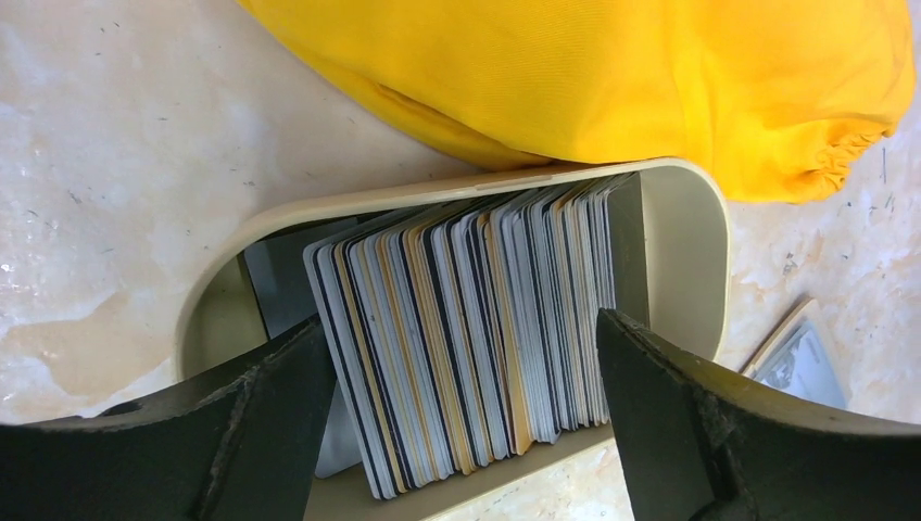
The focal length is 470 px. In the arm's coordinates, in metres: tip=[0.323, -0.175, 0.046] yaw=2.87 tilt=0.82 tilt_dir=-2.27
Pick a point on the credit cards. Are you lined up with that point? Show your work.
Credit cards: pixel (467, 337)
Spot straight below the gripper: (468, 321)
Offset right in the picture ≈ -0.001 m
Offset up in the picture ≈ -0.003 m
Picture right, in the arm's axes = (cos(yaw), sin(yaw)) = (cos(2.87), sin(2.87)) = (-0.963, 0.268)
Picture up, in the arm's axes = (-sin(yaw), cos(yaw)) = (-0.268, -0.963)
Move = offset right × picture right + offset up × picture up = -0.001 × (-0.963, 0.268) + (-0.003) × (-0.268, -0.963) = (0.002, 0.003) m
Goal = tip + move = (0.323, -0.175) + (0.002, 0.003) = (0.325, -0.172) m
Length of the move = √(0.002² + 0.003²) = 0.004 m
Lined up (within 0.02 m)? 0.004 < 0.02, so yes
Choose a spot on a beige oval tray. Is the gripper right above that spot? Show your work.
Beige oval tray: pixel (684, 250)
Spot straight below the gripper: (468, 321)
Offset right in the picture ≈ 0.102 m
Offset up in the picture ≈ 0.018 m
Picture right, in the arm's axes = (cos(yaw), sin(yaw)) = (cos(2.87), sin(2.87)) = (-0.963, 0.268)
Picture up, in the arm's axes = (-sin(yaw), cos(yaw)) = (-0.268, -0.963)
Move = offset right × picture right + offset up × picture up = 0.102 × (-0.963, 0.268) + 0.018 × (-0.268, -0.963) = (-0.103, 0.010) m
Goal = tip + move = (0.323, -0.175) + (-0.103, 0.010) = (0.220, -0.165) m
Length of the move = √((-0.103)² + 0.010²) = 0.103 m
Lined up (within 0.02 m)? 0.103 ≥ 0.02, so no
